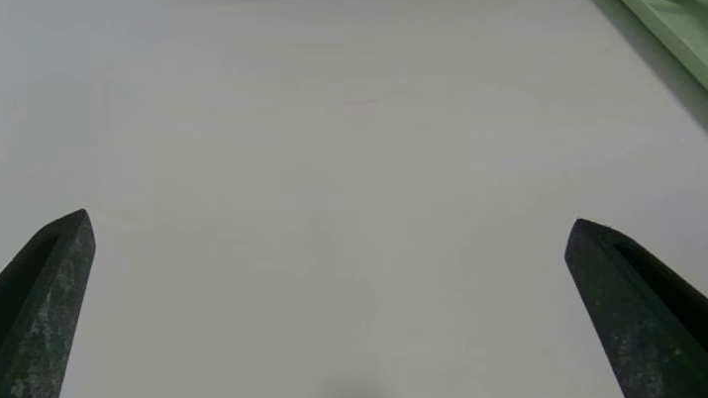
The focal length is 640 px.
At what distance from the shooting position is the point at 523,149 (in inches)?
11.24

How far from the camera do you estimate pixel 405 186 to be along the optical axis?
0.881 feet

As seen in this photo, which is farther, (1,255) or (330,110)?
(330,110)

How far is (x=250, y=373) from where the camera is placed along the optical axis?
0.654 ft

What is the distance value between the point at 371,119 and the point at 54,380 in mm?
227

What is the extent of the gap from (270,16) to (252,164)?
0.14 m

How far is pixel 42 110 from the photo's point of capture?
319 mm

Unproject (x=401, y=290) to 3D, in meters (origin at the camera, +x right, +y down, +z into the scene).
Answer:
(0.016, 0.032, 0.226)

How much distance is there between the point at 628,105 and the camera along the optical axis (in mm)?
309

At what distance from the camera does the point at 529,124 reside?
0.981ft

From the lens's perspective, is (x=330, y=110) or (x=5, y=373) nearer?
(x=5, y=373)

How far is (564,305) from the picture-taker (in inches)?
8.71

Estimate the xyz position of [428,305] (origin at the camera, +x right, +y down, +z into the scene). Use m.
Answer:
(0.025, 0.037, 0.221)

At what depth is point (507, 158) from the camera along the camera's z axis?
0.28 meters

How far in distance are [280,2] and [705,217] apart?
26.5 centimetres

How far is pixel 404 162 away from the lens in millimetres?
280

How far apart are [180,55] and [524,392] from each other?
259 millimetres

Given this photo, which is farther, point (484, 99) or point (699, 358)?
point (484, 99)

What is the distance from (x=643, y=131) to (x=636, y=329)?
0.21 meters

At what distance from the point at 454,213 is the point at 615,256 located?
14.4 cm

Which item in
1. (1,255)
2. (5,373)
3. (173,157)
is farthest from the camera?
(173,157)

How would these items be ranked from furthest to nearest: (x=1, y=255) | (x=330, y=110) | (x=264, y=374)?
(x=330, y=110), (x=1, y=255), (x=264, y=374)

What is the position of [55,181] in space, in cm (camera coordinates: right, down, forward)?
(-13.4, -0.8, 27.5)
